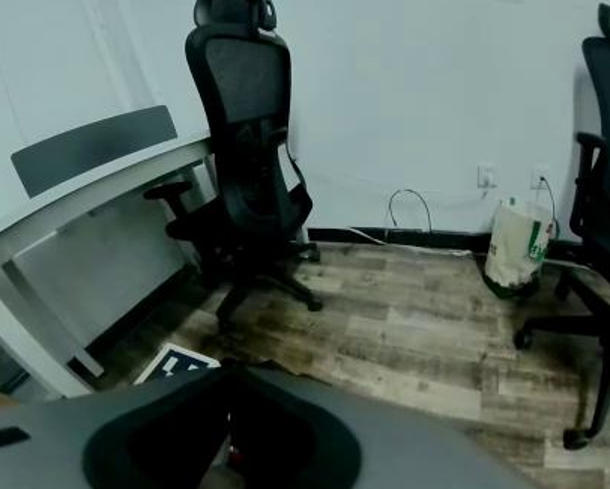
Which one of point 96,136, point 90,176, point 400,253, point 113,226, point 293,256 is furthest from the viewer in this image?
point 293,256

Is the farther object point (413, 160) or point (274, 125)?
point (413, 160)

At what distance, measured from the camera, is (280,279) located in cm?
99.8

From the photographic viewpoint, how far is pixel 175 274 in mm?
1212

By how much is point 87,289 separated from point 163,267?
17.93 inches

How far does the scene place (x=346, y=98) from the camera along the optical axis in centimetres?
95.5

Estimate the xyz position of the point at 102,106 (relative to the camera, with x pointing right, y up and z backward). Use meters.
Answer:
(-0.940, 0.737, -0.739)

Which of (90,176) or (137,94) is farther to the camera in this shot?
(137,94)

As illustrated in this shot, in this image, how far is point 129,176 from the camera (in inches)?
15.39

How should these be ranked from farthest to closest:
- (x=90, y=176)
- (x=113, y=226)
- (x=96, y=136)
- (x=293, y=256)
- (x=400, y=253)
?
(x=293, y=256), (x=400, y=253), (x=113, y=226), (x=96, y=136), (x=90, y=176)

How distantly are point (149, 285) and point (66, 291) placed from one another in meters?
0.46

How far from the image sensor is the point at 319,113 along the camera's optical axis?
1.02 meters

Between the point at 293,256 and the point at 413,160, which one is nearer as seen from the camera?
the point at 413,160

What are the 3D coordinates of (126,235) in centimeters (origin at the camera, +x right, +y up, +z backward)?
(-89.7, 5.9, -92.3)

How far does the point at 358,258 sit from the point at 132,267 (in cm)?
120.5

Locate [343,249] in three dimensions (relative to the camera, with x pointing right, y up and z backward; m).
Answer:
(0.217, -0.024, -1.325)

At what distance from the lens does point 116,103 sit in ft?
2.63

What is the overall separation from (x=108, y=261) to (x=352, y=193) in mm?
1289

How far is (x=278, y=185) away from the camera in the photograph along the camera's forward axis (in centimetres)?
74.4

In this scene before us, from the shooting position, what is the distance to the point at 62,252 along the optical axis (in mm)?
616

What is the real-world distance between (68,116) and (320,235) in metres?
1.49

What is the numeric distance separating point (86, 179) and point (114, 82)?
0.94 metres

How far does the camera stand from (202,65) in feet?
1.39
